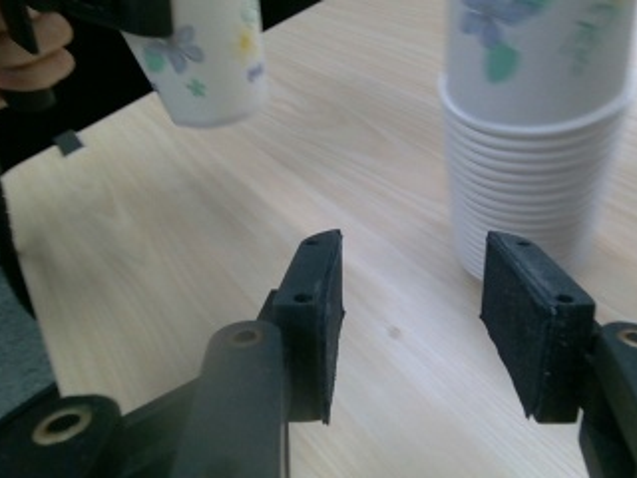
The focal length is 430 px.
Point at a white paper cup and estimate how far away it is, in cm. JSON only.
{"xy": [538, 52], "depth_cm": 13.1}
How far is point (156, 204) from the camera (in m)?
0.33
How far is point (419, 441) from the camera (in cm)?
18.6
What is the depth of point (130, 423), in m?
0.06
